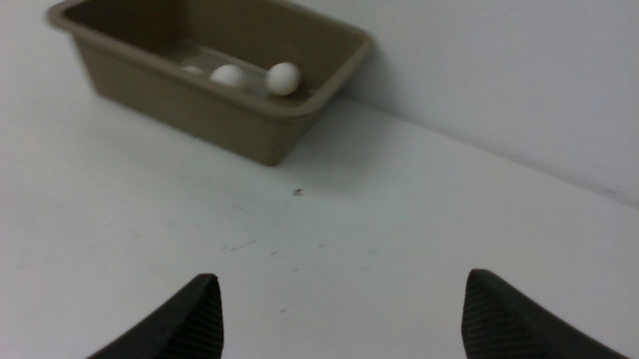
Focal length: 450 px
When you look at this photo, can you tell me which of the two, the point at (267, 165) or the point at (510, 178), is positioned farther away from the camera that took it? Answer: point at (510, 178)
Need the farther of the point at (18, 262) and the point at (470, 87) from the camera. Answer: point at (470, 87)
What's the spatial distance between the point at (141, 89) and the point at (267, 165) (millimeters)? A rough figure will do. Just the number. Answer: 151
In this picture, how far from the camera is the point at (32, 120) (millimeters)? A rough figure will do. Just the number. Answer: 469
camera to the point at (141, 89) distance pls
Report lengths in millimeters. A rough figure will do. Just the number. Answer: 472
